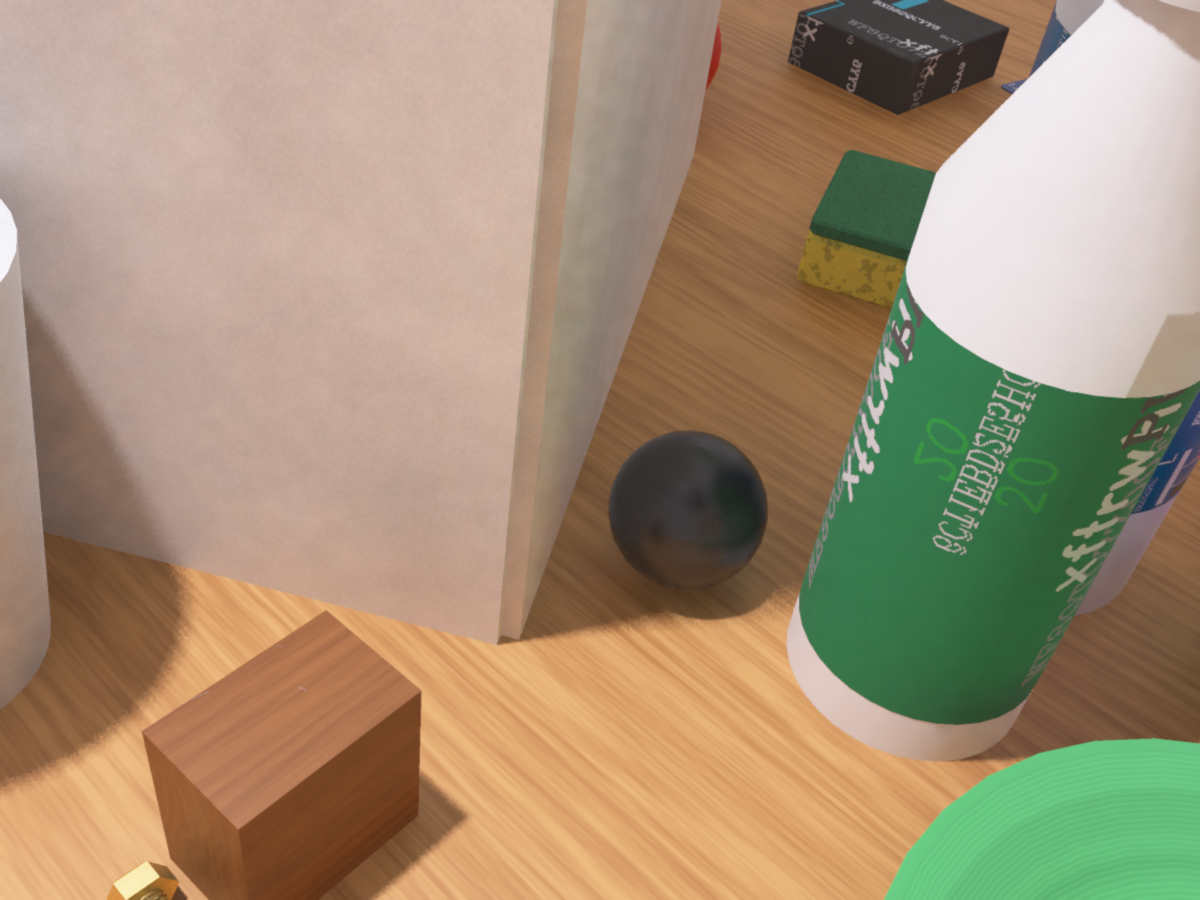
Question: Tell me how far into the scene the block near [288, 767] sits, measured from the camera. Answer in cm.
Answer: 22.3 centimeters

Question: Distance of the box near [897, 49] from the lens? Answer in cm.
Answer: 57.6 centimeters

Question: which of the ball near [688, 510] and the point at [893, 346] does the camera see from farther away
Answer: The ball near [688, 510]

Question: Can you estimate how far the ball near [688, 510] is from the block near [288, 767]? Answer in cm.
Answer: 12.0 centimeters

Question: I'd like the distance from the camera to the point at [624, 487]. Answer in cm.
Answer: 31.2 centimeters

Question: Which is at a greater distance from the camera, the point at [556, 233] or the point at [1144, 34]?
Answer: The point at [556, 233]

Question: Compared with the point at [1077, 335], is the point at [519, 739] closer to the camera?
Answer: No

